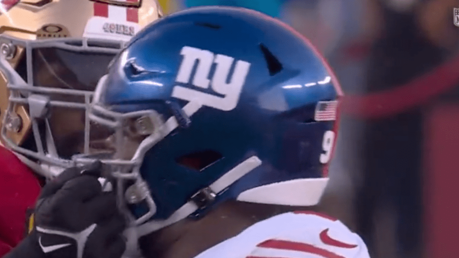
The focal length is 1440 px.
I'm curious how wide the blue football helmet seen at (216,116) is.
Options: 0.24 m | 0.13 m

0.24 m

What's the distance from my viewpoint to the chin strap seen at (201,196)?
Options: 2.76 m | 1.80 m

1.80 m

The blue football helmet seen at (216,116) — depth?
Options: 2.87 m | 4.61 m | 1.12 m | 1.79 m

1.79 m

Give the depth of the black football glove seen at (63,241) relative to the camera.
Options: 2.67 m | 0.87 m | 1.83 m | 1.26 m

1.83 m

